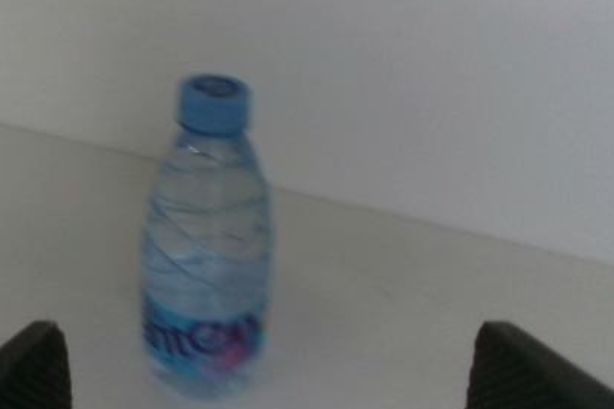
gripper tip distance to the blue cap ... 18.6 centimeters
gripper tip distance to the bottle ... 19.3 centimeters
